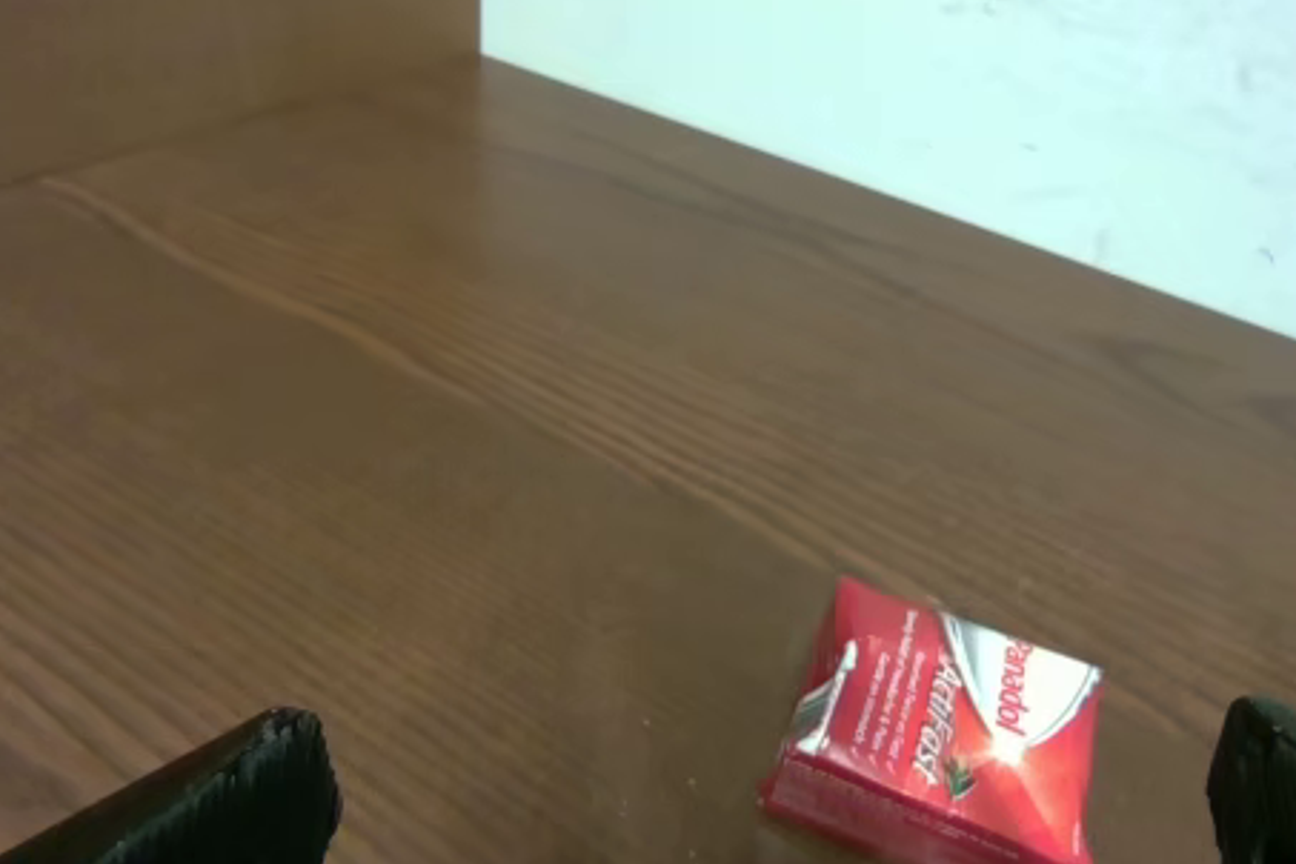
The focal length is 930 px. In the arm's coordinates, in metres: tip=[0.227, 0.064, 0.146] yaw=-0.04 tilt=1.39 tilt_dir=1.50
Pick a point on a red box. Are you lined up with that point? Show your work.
Red box: pixel (936, 750)
Going straight down, the gripper lands: below the picture
Offset right in the picture ~ 0.073 m
Offset up in the picture ~ 0.091 m
Picture right, in the arm's axes = (cos(yaw), sin(yaw)) = (cos(-0.04), sin(-0.04)) = (0.999, -0.040)
Picture up, in the arm's axes = (-sin(yaw), cos(yaw)) = (0.040, 0.999)
Move = offset right * picture right + offset up * picture up = 0.073 * (0.999, -0.040) + 0.091 * (0.040, 0.999) = (0.077, 0.088) m
Goal = tip + move = (0.227, 0.064) + (0.077, 0.088) = (0.304, 0.152) m
Length of the move = sqrt(0.077**2 + 0.088**2) = 0.117 m
Lined up (within 0.02 m)? 0.117 >= 0.02, so no
